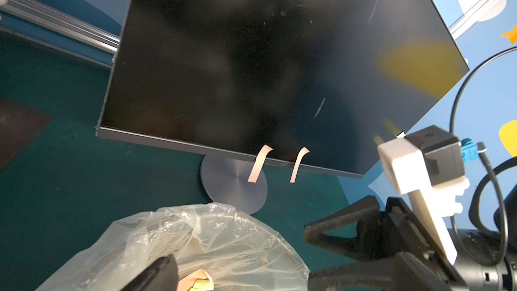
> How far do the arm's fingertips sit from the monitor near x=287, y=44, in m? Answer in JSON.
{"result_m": 0.246}
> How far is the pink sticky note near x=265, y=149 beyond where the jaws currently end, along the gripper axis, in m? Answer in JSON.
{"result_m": 0.286}
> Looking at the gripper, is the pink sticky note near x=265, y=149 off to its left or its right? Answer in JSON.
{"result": "left"}
